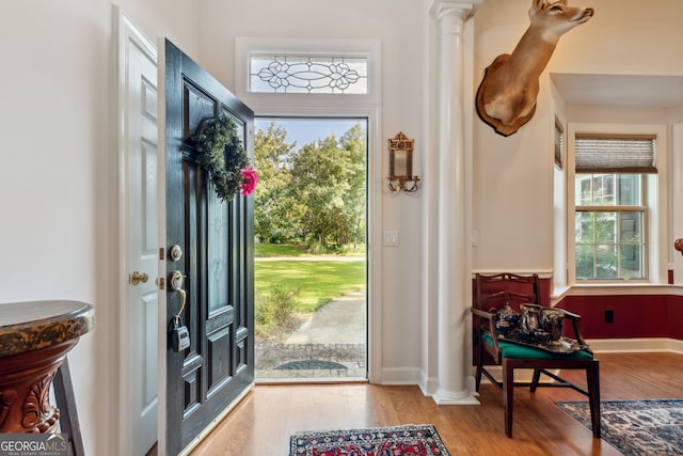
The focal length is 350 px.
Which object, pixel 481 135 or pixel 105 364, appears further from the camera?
pixel 481 135

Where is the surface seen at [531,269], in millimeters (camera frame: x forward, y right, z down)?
(2773, 1523, 333)

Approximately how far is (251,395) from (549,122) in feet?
10.4

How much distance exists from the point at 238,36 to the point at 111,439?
2716 millimetres

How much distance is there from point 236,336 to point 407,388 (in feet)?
4.42

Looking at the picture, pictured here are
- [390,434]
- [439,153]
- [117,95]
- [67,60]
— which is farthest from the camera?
[439,153]

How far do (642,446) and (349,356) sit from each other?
210 centimetres

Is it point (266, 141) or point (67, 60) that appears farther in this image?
point (266, 141)

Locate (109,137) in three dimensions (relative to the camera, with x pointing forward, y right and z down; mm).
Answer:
(1639, -1096, -428)

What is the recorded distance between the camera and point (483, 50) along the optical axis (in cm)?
273

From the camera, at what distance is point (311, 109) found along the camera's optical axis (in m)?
2.72

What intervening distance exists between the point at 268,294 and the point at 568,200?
322 cm

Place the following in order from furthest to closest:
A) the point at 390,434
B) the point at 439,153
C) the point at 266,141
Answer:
the point at 266,141 > the point at 439,153 > the point at 390,434

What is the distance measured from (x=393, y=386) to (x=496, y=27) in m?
2.93

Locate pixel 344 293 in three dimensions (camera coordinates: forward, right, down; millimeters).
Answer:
(3537, 27, 664)

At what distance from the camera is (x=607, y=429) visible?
2.11 m

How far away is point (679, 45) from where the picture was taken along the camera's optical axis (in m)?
2.92

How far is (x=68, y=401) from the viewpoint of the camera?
1.03 m

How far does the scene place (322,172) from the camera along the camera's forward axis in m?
3.42

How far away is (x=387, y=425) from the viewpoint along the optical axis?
2145 mm

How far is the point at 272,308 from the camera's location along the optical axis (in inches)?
142

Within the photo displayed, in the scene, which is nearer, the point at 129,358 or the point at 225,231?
the point at 129,358

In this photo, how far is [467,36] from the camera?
255cm
